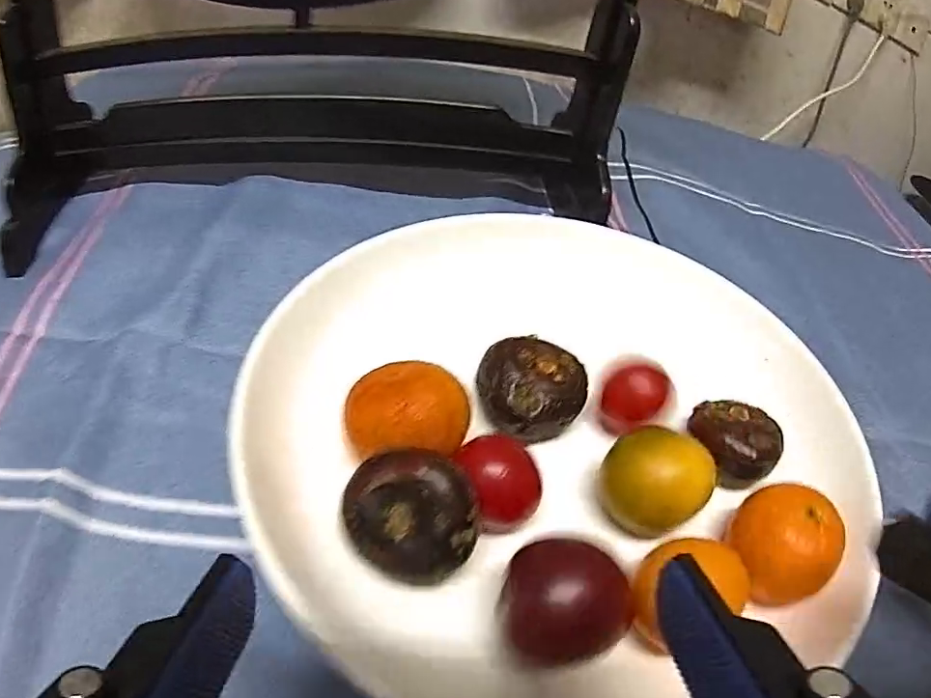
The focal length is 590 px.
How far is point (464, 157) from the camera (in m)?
0.330
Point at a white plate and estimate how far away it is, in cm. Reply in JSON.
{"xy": [425, 276], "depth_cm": 27.2}
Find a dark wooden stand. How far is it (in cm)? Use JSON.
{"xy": [309, 131], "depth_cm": 31.1}
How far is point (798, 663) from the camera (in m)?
0.075
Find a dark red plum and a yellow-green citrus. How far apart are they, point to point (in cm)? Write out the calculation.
Dark red plum: pixel (565, 600), depth ≈ 15.2 cm
Yellow-green citrus: pixel (659, 481), depth ≈ 18.8 cm
Gap in the image plane ≈ 4.7 cm
Depth gap = 18.8 - 15.2 = 3.6 cm
Distance = √(gap in the image plane² + depth gap²) = √(4.7² + 3.6²) = 5.9 cm
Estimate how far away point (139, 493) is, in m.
0.196
